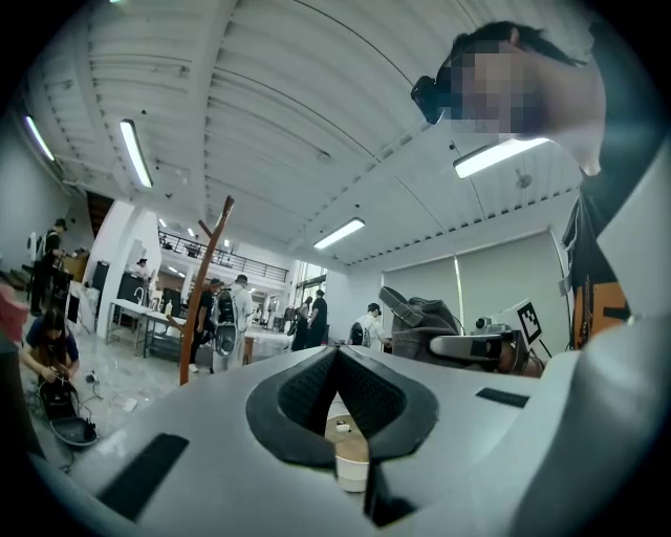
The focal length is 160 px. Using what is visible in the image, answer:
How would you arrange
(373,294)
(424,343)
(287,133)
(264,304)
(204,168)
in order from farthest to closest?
(264,304) > (373,294) > (204,168) > (287,133) > (424,343)

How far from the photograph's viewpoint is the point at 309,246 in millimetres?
3878

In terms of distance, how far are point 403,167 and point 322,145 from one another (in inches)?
34.65

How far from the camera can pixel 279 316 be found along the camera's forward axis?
527.5cm

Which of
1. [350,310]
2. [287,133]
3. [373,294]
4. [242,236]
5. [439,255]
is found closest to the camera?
[287,133]

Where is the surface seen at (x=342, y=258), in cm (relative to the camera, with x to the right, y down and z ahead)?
(14.7, -24.0, 430.9)

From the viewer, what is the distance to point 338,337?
464.6 cm

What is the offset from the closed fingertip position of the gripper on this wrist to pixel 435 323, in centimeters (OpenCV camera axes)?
(12.6, 2.3, 7.8)

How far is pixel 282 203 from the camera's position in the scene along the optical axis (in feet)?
7.654

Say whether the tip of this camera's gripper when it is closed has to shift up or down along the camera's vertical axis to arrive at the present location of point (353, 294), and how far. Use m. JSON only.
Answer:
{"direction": "down", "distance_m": 0.708}

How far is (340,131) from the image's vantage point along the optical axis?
4.022ft

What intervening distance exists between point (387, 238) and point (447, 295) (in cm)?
160.4

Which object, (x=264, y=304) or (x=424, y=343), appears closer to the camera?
(x=424, y=343)

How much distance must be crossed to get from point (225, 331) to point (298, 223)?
2.128 metres

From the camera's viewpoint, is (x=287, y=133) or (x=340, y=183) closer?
(x=287, y=133)

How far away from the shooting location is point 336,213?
2460mm

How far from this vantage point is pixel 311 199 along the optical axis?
7.224 ft

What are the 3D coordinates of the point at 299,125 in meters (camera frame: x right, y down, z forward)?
(-0.354, -1.339, 1.174)

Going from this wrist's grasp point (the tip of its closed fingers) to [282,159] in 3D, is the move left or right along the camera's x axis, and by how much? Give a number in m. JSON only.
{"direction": "left", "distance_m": 0.631}

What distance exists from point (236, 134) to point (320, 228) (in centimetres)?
195.6

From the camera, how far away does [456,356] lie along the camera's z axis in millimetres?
151

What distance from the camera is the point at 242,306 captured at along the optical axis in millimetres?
2040

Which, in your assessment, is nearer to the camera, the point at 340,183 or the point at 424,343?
the point at 424,343

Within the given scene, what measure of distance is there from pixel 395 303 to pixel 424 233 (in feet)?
9.790

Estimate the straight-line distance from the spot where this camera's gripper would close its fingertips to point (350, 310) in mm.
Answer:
4485

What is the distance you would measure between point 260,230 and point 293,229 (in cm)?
77.8

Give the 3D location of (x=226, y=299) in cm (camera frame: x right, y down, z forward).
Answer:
(-148.4, 43.5, 186.8)
